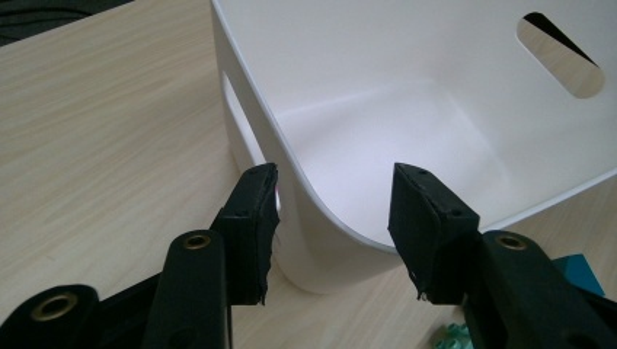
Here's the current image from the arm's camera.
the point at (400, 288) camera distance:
9.4 in
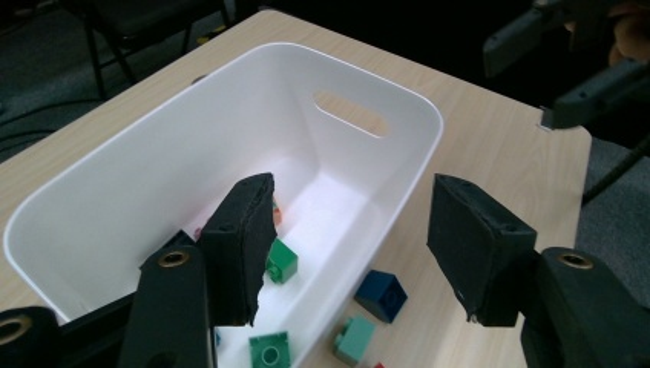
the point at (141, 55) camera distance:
63.3 in
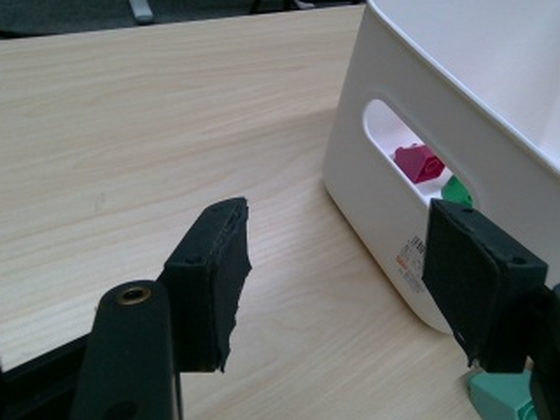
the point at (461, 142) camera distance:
6.3 in
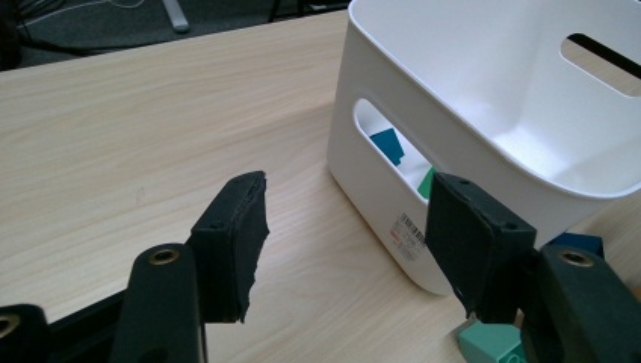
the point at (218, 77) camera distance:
14.8 in
